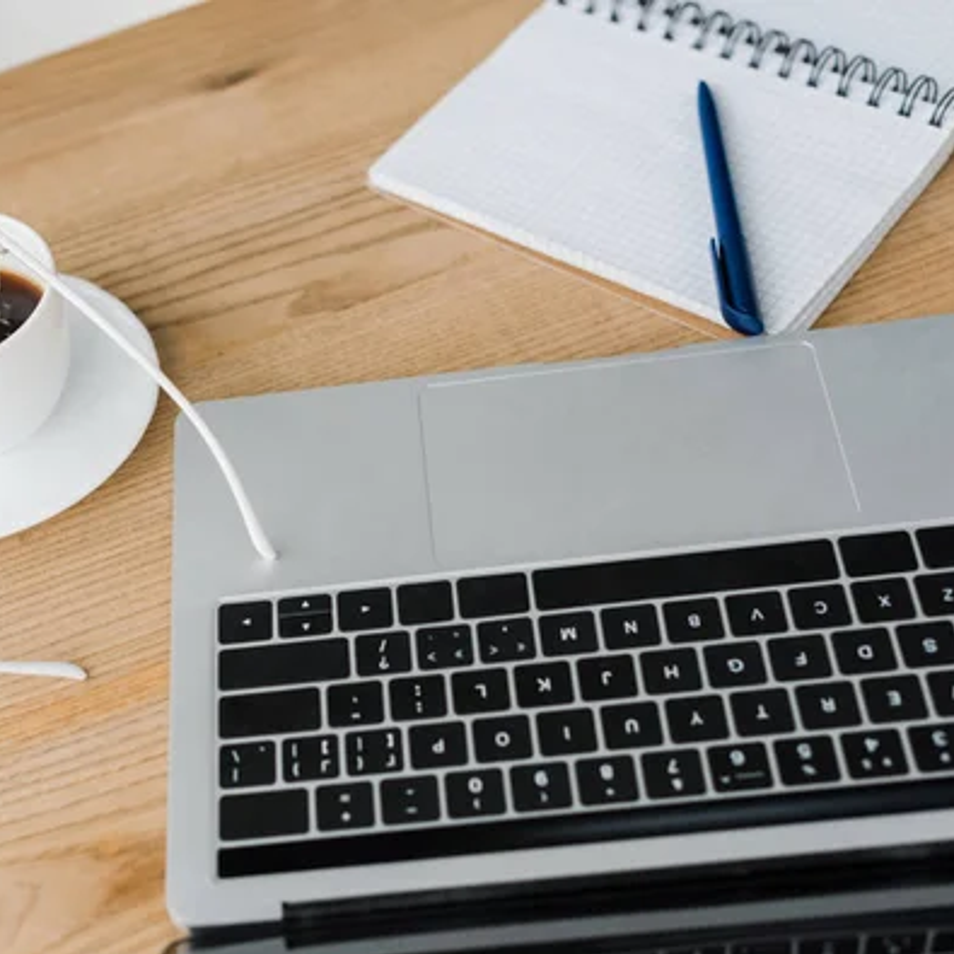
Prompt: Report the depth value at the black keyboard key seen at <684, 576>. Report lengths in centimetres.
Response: I'd estimate 76.2 centimetres.

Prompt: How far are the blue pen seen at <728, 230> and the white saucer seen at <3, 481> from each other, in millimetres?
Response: About 273 millimetres.

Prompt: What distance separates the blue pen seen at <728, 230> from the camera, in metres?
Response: 0.850 metres, roughly.

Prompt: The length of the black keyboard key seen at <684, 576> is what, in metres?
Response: Probably 0.097 metres.

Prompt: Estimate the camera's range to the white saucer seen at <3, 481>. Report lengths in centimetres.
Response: I'd estimate 83.9 centimetres.

